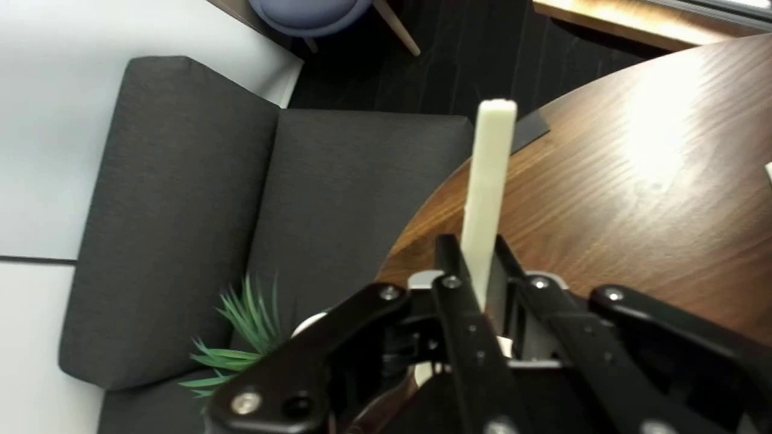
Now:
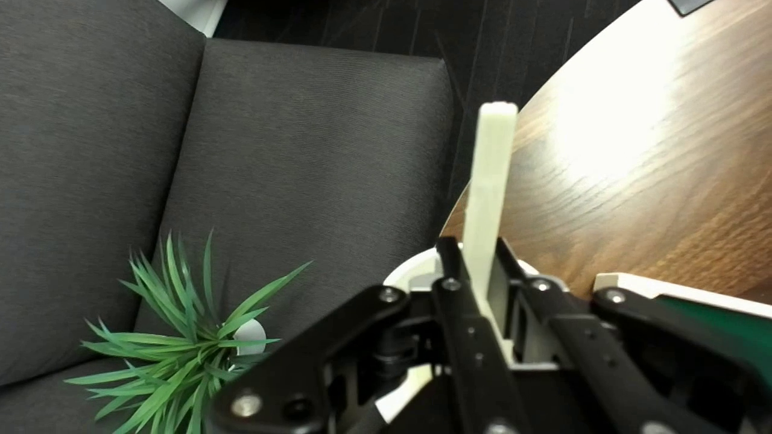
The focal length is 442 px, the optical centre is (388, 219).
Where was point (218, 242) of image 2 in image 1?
[288, 276]
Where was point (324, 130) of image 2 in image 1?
[367, 183]
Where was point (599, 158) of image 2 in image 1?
hidden
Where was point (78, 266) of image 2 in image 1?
[187, 297]
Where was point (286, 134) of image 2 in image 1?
[338, 187]
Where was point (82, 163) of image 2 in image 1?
[189, 219]
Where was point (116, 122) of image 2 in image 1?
[212, 186]
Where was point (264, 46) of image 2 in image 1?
[322, 115]
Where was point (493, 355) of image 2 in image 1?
on the gripper
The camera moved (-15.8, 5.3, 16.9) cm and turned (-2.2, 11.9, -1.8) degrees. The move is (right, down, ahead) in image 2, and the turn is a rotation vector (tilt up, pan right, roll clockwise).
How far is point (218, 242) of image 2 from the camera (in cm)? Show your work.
Match in image 1: (288, 276)
Lens distortion: small
Corrected for the turn = (288, 276) rotated by (2.2, -11.9, 1.8) degrees = (184, 257)
Parallax in x = 184 − 218 = -34 px
Pixels from centre = 184 − 388 = -204 px
Depth = (focal length × move right − pixels from centre × move ahead) / parallax = (442 × (-15.8) − (-204) × 16.9) / (-34) = (-6983.6 − (-3447.6)) / (-34) = -3536 / (-34) = 104.0 cm
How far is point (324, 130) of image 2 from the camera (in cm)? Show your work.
Match in image 1: (367, 183)
Lens distortion: small
Corrected for the turn = (367, 183) rotated by (2.2, -11.9, 1.8) degrees = (274, 162)
Parallax in x = 274 − 324 = -50 px
Pixels from centre = 274 − 388 = -114 px
Depth = (focal length × move right − pixels from centre × move ahead) / parallax = (442 × (-15.8) − (-114) × 16.9) / (-50) = (-6983.6 − (-1926.6)) / (-50) = -5057 / (-50) = 101.1 cm
